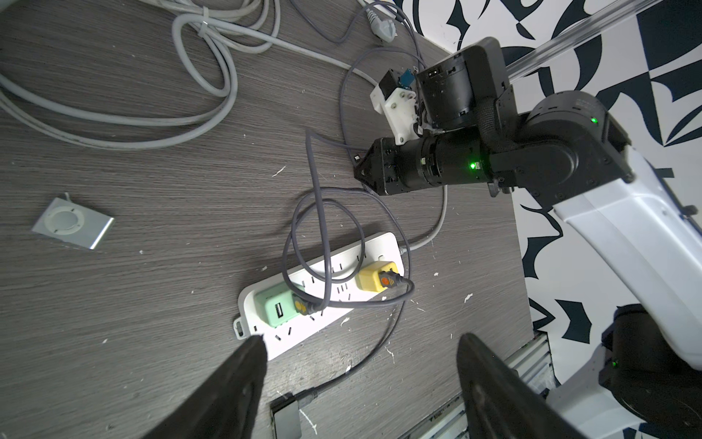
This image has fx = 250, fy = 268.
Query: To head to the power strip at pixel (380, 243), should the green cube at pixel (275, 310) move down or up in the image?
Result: up
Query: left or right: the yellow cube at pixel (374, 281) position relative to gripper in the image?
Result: right
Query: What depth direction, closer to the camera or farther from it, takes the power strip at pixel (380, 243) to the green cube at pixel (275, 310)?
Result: closer
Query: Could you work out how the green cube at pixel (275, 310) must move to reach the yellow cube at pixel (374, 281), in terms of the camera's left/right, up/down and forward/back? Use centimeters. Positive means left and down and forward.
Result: -9.6, -0.5, +7.2
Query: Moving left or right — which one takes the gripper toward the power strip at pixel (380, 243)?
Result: right
